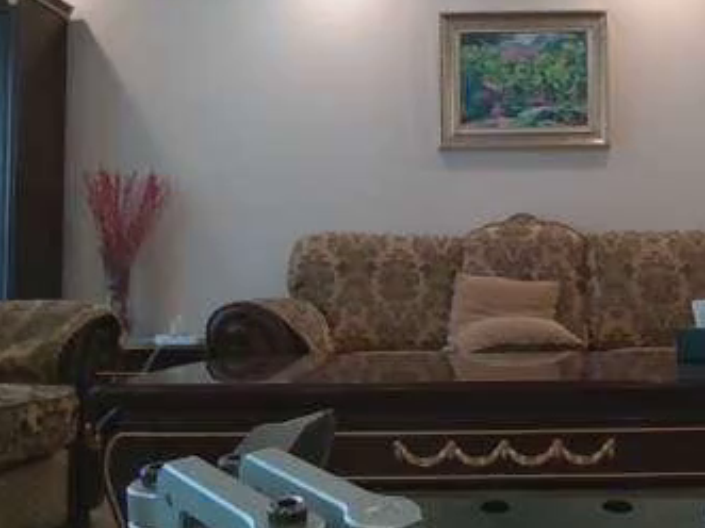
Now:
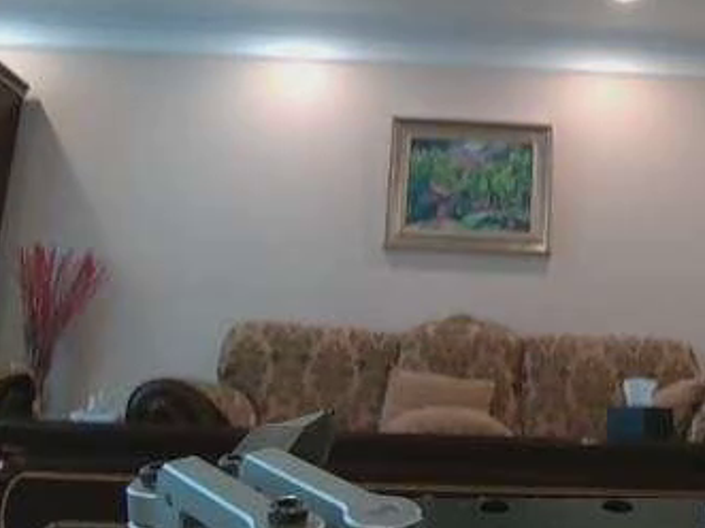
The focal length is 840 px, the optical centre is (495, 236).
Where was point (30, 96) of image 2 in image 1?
[75, 17]
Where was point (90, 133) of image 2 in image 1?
[138, 50]
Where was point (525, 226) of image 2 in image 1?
[582, 119]
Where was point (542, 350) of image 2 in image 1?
[604, 247]
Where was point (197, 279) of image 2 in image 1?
[259, 193]
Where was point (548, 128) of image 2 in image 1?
[602, 14]
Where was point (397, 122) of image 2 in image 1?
[444, 18]
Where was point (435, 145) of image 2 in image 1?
[485, 40]
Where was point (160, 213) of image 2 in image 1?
[216, 128]
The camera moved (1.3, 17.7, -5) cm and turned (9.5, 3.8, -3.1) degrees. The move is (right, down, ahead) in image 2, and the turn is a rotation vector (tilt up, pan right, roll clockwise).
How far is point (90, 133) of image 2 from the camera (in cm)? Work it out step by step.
In image 1: (138, 50)
Lens distortion: small
With the camera's turn undone = (138, 50) rotated by (-9.5, -3.8, 3.1) degrees = (87, 168)
Parallax in y = 168 - 133 = 35 px
Pixels from centre = 168 - 236 = -68 px
Depth = (focal length · move down - pixels from centre · move ahead) / parallax = (840 · 17.7 - (-68) · (-5)) / 35 = (14868 - 340) / 35 = 14528 / 35 = 415.1 cm
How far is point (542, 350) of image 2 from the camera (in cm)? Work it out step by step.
In image 1: (604, 247)
Lens distortion: small
With the camera's turn undone = (604, 247) rotated by (-9.5, -3.8, 3.1) degrees = (544, 392)
Parallax in y = 392 - 350 = 42 px
Pixels from centre = 392 - 236 = 156 px
Depth = (focal length · move down - pixels from centre · move ahead) / parallax = (840 · 17.7 - 156 · (-5)) / 42 = (14868 - (-780)) / 42 = 15648 / 42 = 372.6 cm
